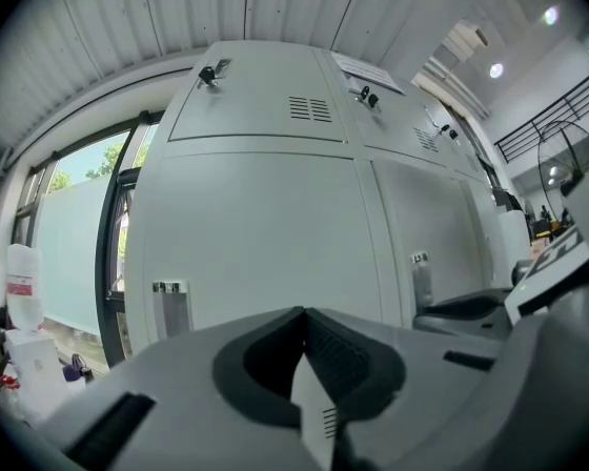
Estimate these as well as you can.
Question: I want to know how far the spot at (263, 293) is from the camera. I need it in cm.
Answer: 14.7 cm.

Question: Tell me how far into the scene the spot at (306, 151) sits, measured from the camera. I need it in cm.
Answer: 19.0 cm.

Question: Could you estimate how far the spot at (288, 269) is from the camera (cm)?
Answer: 15.6 cm.

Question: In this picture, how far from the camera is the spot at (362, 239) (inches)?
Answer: 6.9 in.

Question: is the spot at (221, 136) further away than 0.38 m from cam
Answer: No.

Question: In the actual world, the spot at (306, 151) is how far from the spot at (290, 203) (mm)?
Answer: 79 mm.

